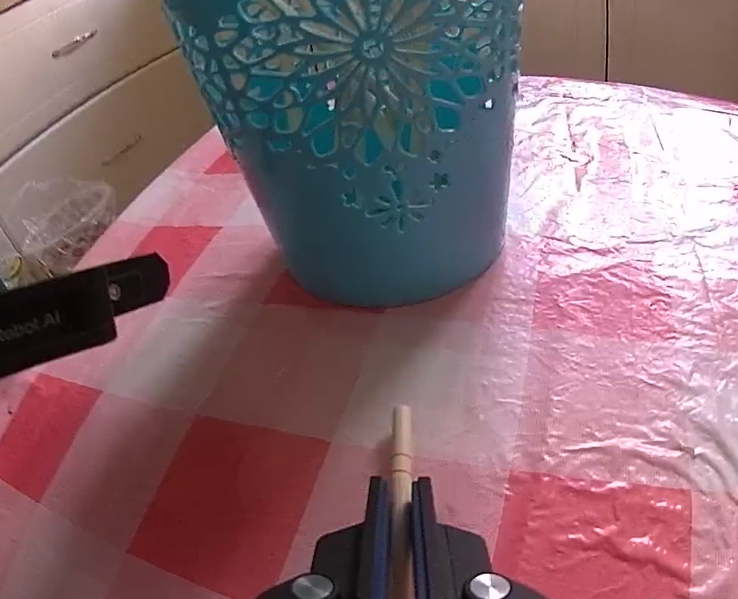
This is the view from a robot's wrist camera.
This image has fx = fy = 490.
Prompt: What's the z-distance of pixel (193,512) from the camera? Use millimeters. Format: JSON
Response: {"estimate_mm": 135}

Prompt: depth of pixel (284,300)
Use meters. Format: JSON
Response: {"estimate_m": 0.202}

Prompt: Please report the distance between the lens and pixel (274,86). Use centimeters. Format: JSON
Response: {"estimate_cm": 12.6}

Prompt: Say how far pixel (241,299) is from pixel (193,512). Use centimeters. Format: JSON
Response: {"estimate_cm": 9.8}

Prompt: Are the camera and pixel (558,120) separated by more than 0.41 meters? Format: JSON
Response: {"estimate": false}

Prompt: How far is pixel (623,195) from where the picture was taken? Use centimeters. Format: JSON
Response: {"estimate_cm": 21.6}

